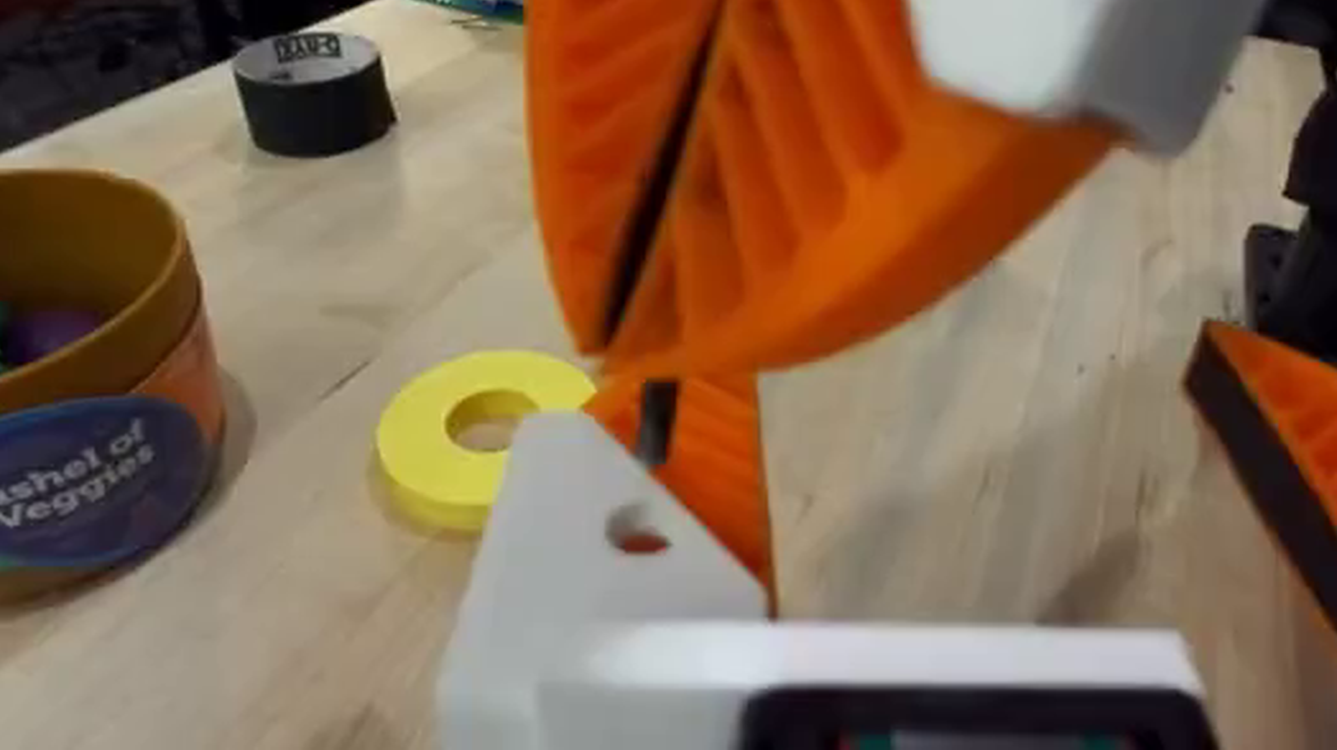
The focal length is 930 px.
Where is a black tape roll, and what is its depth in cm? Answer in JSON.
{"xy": [312, 88], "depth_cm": 54.9}
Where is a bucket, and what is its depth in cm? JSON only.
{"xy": [65, 394], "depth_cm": 27.4}
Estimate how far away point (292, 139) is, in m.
0.56
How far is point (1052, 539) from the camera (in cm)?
36.4
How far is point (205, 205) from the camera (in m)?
0.52
